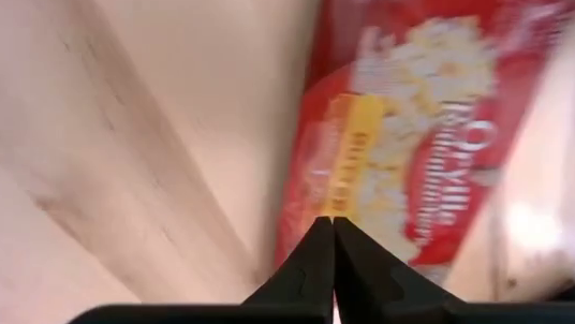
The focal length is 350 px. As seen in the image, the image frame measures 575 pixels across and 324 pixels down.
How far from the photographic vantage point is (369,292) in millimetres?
63

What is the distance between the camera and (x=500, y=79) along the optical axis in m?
0.120

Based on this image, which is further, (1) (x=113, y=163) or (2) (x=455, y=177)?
(2) (x=455, y=177)

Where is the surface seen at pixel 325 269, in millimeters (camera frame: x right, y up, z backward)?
(8, -22, -70)

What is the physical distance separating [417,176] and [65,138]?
11.9 centimetres

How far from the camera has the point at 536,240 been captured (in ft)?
0.674

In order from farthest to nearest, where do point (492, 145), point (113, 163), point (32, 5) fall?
1. point (492, 145)
2. point (113, 163)
3. point (32, 5)

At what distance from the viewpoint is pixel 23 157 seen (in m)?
0.101

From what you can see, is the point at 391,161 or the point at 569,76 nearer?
the point at 391,161

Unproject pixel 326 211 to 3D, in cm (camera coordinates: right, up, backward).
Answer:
(1.5, -1.9, -13.3)

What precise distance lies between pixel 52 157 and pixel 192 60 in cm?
5.0

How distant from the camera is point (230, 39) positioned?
0.338 ft

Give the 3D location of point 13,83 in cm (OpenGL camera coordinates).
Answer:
(-7.1, 2.0, -9.3)

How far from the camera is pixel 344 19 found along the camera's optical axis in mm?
104

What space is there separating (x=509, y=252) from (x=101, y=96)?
0.738 feet

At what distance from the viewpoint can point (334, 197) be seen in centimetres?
13.1

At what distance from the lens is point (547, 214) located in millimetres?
196

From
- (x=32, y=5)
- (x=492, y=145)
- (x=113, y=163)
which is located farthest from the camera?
(x=492, y=145)

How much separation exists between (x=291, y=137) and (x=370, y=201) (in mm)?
40

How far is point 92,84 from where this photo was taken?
98 millimetres

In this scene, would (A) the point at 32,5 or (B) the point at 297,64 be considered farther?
(B) the point at 297,64

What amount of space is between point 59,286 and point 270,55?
0.108 metres
